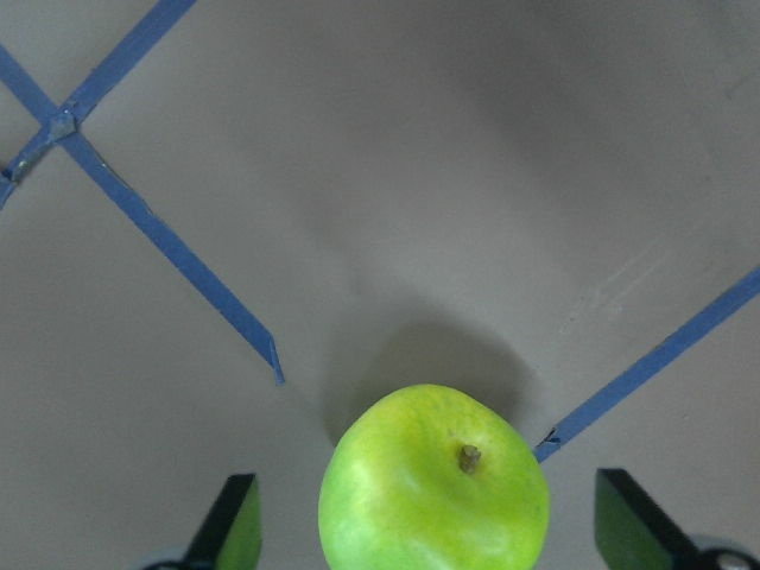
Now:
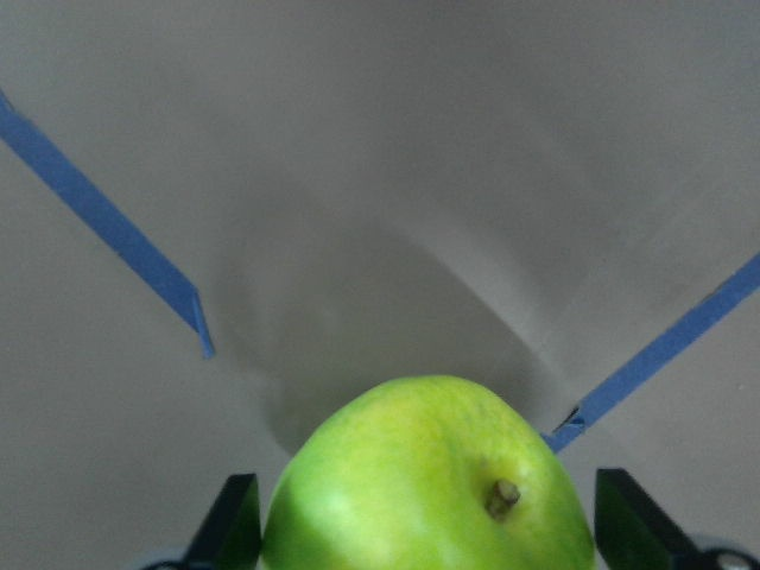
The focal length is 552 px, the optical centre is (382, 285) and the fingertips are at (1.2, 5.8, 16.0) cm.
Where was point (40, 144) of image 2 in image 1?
[169, 236]
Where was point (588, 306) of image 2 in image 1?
[560, 353]
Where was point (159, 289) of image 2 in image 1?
[247, 336]
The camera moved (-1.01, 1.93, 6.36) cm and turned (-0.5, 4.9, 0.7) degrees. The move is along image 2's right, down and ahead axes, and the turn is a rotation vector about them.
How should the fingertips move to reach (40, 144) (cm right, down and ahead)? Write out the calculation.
Same point in image 1: (169, 236)
Lens distortion: small
Without the rotation = (169, 236) rotated by (0.5, -4.9, -0.7) degrees = (112, 232)
Disparity in y = 232 − 144 = 88 px
Pixels from centre = 232 − 285 = -53 px
Depth = (focal length × move down − pixels from centre × move ahead) ÷ disparity = (552 × 1.93 − (-53) × 6.36) ÷ 88 = (1065.36 − (-337.08)) ÷ 88 = 1402.44 ÷ 88 = 15.9 cm
Right of the camera = (x − centre x) × depth ÷ focal length = (40 − 382) × 15.9 ÷ 552 = -9.9 cm
Down from the camera = (y − centre y) × depth ÷ focal length = (144 − 285) × 15.9 ÷ 552 = -4.1 cm
From the fingertips = (right, down, depth) − fingertips = (-9.9, -4.1, 15.9) − (1.2, 5.8, 16.0) = (-11.1, -9.9, -0.1) cm
If I closed now, would that point be between the fingertips? no
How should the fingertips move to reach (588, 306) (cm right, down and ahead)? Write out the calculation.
Same point in image 1: (560, 353)
Lens distortion: small
Without the rotation = (560, 353) rotated by (0.5, -4.9, -0.7) degrees = (510, 345)
Disparity in x = 510 − 588 = -78 px
Pixels from centre = 510 − 382 = 128 px
Depth = (focal length × move right − pixels from centre × move ahead) ÷ disparity = (552 × (-1.01) − 128 × 6.36) ÷ (-78) = (-557.52 − 814.08) ÷ (-78) = -1371.6 ÷ (-78) = 17.6 cm
Right of the camera = (x − centre x) × depth ÷ focal length = (588 − 382) × 17.6 ÷ 552 = 6.6 cm
Down from the camera = (y − centre y) × depth ÷ focal length = (306 − 285) × 17.6 ÷ 552 = 0.7 cm
From the fingertips = (right, down, depth) − fingertips = (6.6, 0.7, 17.6) − (1.2, 5.8, 16.0) = (5.4, -5.1, 1.6) cm
If I closed now, would that point be between the fingertips? no
